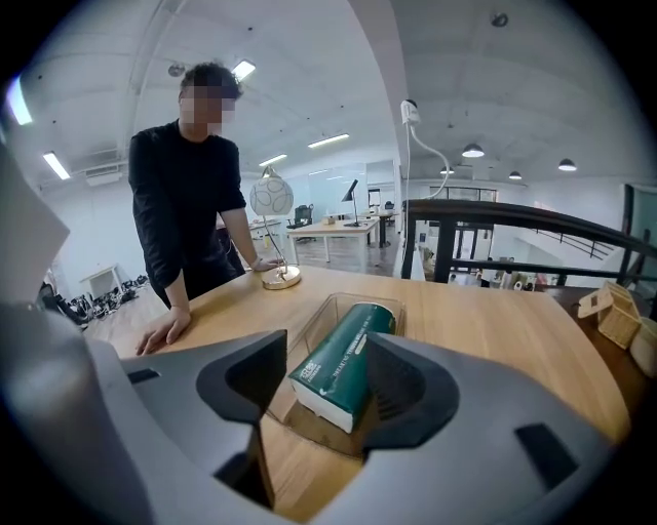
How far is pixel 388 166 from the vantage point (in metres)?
4.13

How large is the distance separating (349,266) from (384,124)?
3955 millimetres

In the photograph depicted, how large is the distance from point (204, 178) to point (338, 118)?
4696 mm

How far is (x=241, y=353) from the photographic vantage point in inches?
2.38

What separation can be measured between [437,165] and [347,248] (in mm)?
4332

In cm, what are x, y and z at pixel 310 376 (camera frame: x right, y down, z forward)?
(-1.8, 12.6, 14.1)

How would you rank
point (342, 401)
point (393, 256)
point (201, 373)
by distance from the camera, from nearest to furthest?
point (201, 373), point (342, 401), point (393, 256)

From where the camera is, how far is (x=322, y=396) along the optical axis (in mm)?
122

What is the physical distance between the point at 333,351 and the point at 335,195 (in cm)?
514.5

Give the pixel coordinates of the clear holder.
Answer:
[308, 332]

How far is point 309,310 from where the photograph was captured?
39.8 centimetres

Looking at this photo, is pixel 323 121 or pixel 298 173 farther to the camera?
pixel 298 173

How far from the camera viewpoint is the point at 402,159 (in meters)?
3.25

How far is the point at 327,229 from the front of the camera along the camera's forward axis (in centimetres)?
177.5

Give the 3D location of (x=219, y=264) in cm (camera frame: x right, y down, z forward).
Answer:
(-50.3, 2.5, 63.8)

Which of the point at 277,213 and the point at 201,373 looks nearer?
the point at 201,373

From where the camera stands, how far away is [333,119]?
3.44 meters

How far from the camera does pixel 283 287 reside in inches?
20.53
